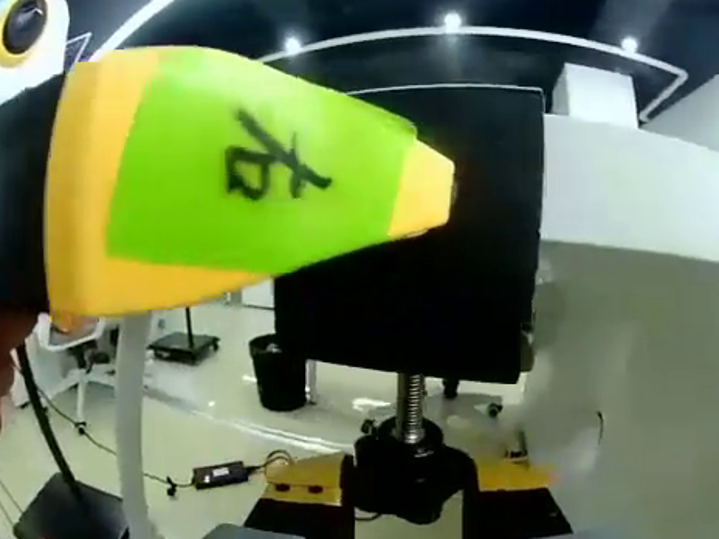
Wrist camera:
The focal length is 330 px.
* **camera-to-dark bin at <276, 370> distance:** 1.30m
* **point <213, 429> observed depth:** 1.12m
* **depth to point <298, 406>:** 1.36m
